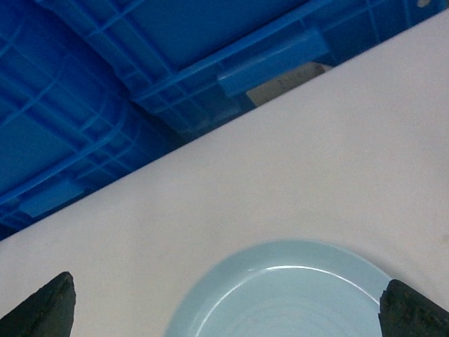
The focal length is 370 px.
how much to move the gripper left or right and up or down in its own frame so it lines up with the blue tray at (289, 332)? right: 53 millimetres and down: 124 millimetres
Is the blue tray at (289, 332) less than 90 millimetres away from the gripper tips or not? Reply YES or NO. NO
